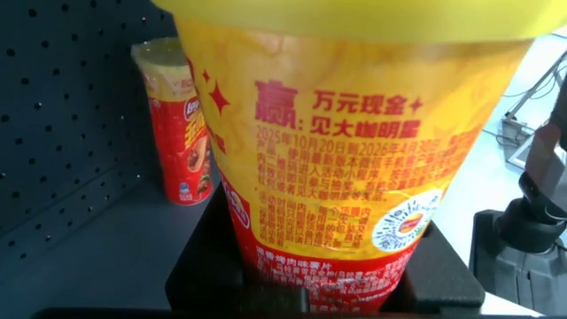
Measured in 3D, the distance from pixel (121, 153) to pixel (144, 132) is 3.9 cm.
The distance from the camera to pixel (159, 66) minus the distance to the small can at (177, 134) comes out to -4.6 cm.
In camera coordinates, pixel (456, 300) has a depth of 6.3 cm.
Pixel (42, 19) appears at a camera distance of 22.2 cm.
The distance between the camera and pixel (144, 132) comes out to 36.5 cm.
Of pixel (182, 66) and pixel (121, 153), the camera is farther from pixel (121, 153).
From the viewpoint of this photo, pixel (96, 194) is 33.4 cm away.
